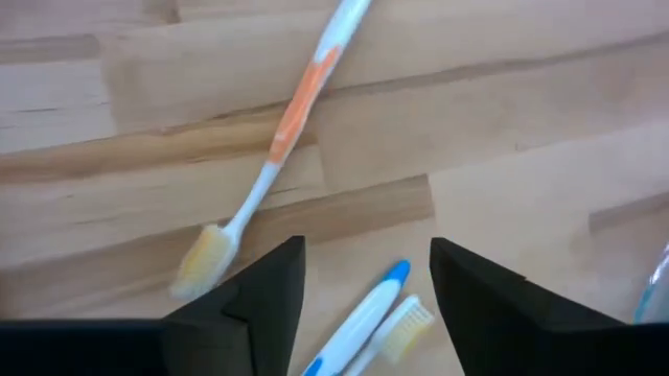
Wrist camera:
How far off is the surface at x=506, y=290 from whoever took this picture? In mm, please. 70 mm
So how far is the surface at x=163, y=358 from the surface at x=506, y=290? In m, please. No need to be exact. 0.06 m
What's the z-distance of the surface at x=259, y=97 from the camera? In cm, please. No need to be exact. 15 cm
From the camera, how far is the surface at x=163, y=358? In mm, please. 36 mm
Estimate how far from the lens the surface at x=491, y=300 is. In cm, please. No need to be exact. 7 cm
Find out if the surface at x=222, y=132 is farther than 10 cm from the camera Yes
